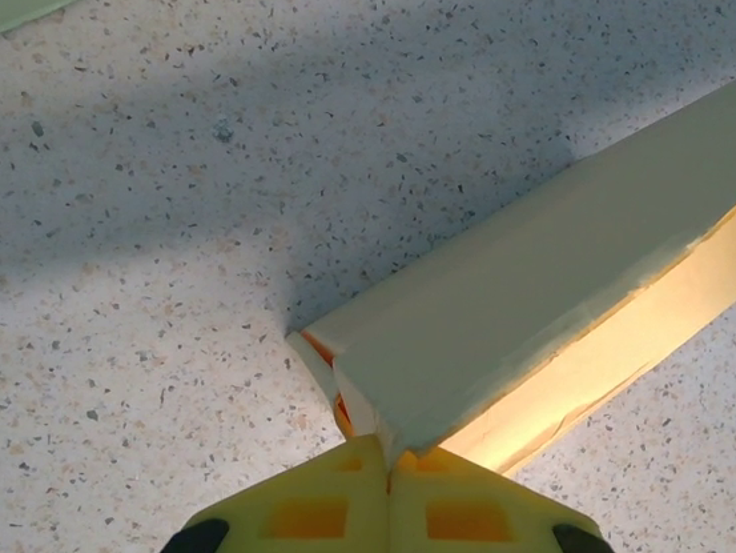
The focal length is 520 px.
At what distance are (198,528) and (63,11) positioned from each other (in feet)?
0.66

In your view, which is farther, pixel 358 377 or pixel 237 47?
pixel 237 47

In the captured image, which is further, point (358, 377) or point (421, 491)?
point (358, 377)

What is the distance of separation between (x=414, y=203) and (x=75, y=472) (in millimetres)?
166

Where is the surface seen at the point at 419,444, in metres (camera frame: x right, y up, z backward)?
(0.008, -0.027, -0.082)

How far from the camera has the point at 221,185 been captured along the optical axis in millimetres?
202

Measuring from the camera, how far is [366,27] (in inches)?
8.46

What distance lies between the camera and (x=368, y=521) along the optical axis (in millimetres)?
64

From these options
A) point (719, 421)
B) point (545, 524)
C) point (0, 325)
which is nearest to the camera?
point (545, 524)

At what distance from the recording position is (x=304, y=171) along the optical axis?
209 mm

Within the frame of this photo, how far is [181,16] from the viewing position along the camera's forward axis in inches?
7.80

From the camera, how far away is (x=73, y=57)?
7.47 inches

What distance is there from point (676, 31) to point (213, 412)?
28.0cm

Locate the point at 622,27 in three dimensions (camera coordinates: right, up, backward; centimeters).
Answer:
(12.3, 12.0, -24.4)

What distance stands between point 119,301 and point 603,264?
0.17 m

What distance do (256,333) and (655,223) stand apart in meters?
0.15

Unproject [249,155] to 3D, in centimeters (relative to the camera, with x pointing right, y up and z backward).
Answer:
(-4.6, 4.7, -20.4)

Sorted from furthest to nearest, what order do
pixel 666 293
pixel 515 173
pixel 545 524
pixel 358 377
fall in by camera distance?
pixel 515 173 → pixel 666 293 → pixel 358 377 → pixel 545 524

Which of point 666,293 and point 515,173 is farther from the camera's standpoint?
point 515,173

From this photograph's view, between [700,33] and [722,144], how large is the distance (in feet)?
0.61

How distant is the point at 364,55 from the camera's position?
215 mm

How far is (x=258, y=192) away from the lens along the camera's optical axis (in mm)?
206

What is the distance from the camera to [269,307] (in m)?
0.21
